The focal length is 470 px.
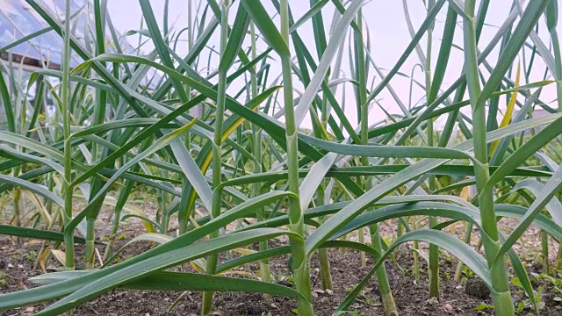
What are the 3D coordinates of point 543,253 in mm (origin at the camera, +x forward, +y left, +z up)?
(974, -541, -197)

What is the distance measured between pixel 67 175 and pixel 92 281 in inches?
13.6

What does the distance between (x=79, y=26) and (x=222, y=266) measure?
459 centimetres

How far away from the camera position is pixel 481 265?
423 millimetres

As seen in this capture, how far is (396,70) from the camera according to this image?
576mm

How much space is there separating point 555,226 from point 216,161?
378mm

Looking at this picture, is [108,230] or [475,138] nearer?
[475,138]

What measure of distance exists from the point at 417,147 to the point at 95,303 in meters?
0.60

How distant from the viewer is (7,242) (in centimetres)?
136

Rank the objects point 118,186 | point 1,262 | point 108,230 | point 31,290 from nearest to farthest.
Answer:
point 31,290 < point 1,262 < point 108,230 < point 118,186

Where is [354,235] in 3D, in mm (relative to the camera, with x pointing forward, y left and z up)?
(1478, -230, -243)

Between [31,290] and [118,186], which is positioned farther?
[118,186]

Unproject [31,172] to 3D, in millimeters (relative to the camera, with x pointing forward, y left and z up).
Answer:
(784, 415, -24)

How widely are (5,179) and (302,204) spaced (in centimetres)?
47

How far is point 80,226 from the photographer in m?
0.81

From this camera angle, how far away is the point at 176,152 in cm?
58

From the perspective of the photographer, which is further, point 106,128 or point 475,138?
point 106,128

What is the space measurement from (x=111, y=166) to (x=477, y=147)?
0.55m

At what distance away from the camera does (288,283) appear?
86cm

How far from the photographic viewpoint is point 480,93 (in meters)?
0.40

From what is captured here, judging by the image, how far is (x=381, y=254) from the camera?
68 cm

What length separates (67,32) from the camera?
633 mm

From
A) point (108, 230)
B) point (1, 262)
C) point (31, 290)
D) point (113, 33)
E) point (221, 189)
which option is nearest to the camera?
point (31, 290)
